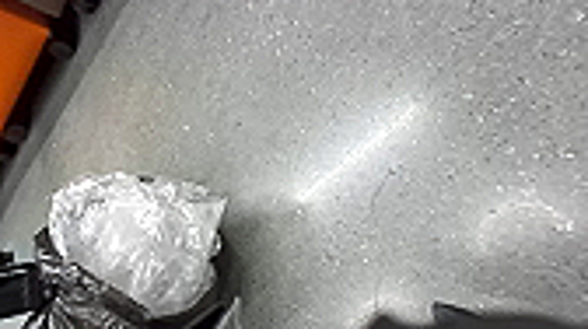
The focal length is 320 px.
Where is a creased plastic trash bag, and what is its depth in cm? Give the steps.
Location: (134, 225)
Opposite edges: (51, 231), (214, 254)
Apparent span = √((214 - 51)² + (254 - 231)²) = 165 px
Actual span ≈ 16.1 cm
Depth = focal length · actual span / apparent span = 320 · 16.1 / 165 = 31.2 cm
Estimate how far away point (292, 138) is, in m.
0.408
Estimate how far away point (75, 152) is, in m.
0.861
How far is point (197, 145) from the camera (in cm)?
52.6
